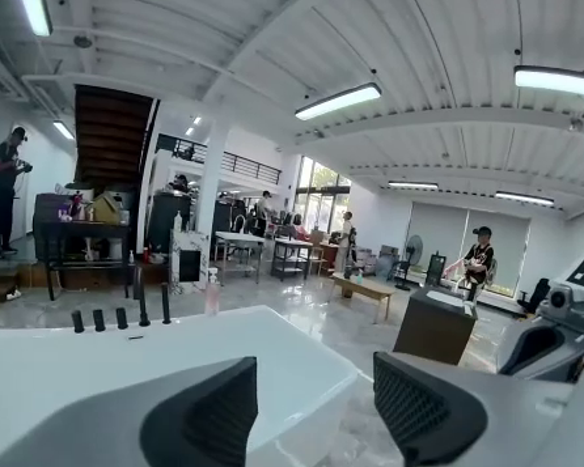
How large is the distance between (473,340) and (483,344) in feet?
0.558

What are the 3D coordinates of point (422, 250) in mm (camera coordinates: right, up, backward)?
(3231, -352, -4304)

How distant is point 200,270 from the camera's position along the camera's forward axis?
8.413ft

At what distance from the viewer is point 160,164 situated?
358.2cm

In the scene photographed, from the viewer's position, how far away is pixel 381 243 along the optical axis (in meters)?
5.649

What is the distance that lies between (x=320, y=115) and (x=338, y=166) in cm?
199.4

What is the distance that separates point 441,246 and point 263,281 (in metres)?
4.929

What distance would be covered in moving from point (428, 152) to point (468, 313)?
10.502 feet

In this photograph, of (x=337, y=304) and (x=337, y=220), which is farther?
(x=337, y=220)

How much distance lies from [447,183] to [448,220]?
1.161 m

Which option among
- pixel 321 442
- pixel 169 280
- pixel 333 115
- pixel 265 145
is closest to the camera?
pixel 321 442

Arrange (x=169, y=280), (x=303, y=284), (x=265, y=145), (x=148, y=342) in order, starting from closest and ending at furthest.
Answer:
(x=148, y=342) → (x=169, y=280) → (x=303, y=284) → (x=265, y=145)

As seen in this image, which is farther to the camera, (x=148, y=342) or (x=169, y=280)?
(x=169, y=280)

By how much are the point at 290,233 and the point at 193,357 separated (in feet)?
13.978

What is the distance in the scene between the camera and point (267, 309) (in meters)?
1.154

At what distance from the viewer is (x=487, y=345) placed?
1695 millimetres

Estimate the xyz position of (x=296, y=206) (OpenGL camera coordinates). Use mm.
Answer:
(138, 866, -6200)

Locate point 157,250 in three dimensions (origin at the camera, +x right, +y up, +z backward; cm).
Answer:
(-203.0, -20.6, -271.5)

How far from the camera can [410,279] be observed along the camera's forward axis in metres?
5.137

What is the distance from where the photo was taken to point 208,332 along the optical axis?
0.875 metres

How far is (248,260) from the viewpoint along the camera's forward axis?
11.959ft

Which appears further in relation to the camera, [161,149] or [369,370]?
[161,149]

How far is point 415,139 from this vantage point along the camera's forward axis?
2.779 m
